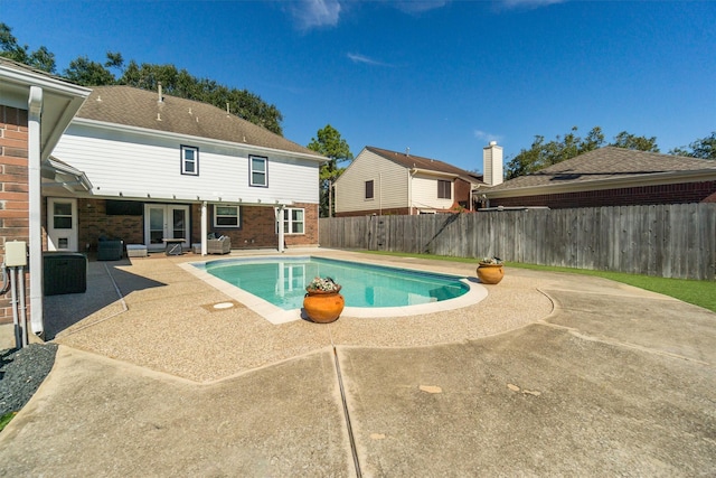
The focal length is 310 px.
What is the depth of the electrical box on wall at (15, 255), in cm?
350.4
